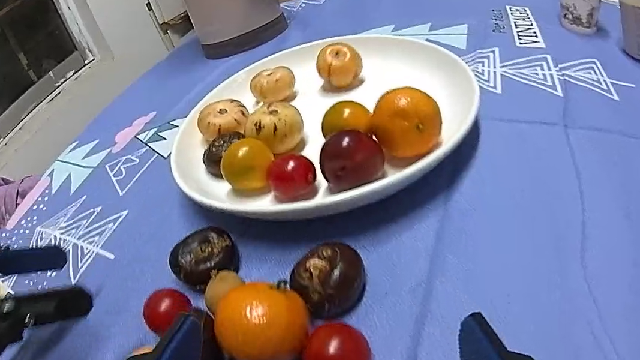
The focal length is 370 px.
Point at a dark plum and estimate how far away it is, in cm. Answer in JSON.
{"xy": [352, 159], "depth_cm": 21.6}
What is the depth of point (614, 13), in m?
0.386
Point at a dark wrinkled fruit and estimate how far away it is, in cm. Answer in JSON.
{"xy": [218, 150], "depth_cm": 27.7}
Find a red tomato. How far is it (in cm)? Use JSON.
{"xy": [292, 177], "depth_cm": 23.2}
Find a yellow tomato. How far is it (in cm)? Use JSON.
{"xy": [248, 165], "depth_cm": 24.6}
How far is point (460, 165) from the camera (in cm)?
24.3
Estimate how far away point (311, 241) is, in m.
0.231
